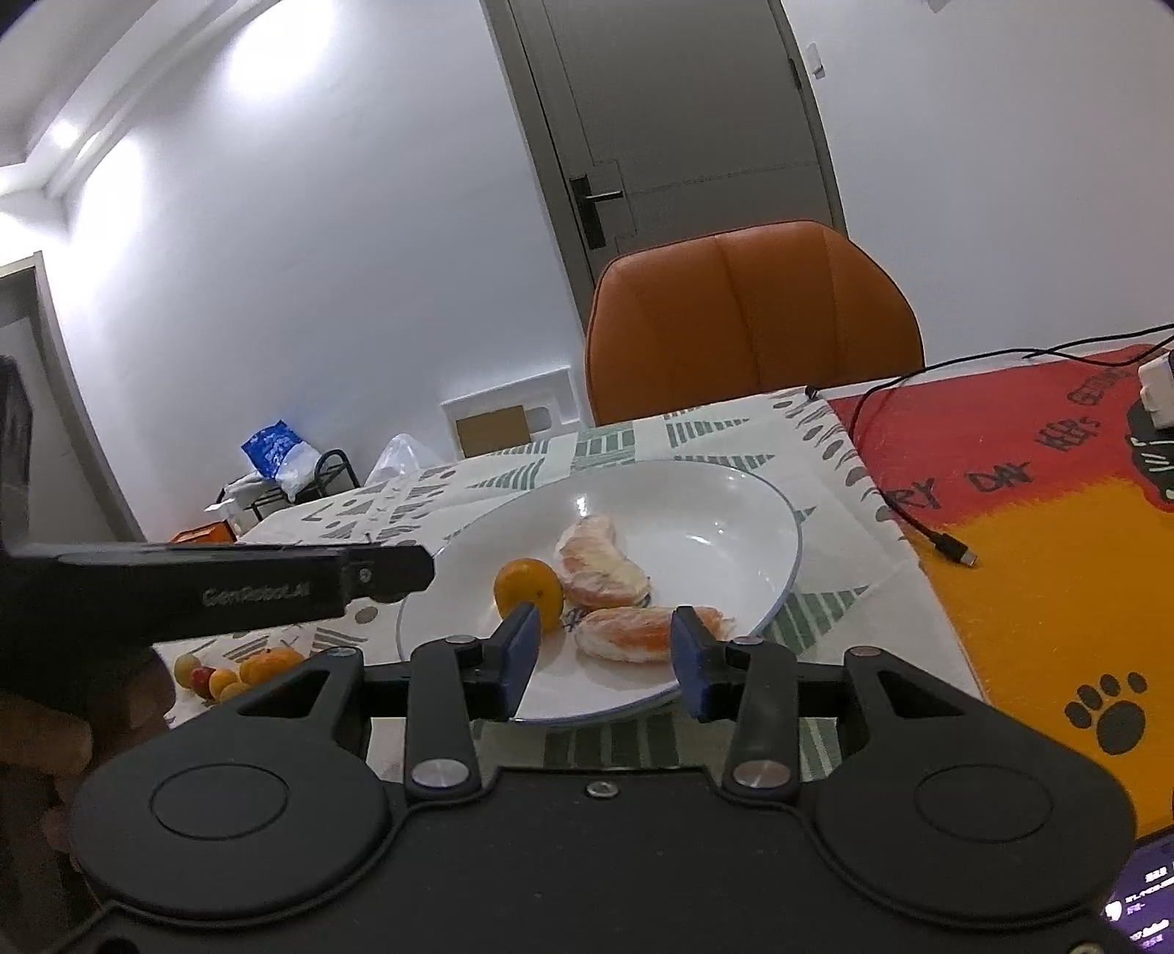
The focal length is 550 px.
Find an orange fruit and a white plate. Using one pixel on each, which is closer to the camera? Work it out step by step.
Orange fruit: at (523, 581), depth ≈ 26.2 cm
White plate: at (711, 534), depth ≈ 29.6 cm
Depths: 26.2 < 29.6
Answer: orange fruit
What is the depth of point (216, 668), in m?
0.291
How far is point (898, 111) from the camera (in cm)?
86.1
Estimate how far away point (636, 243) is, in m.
1.527
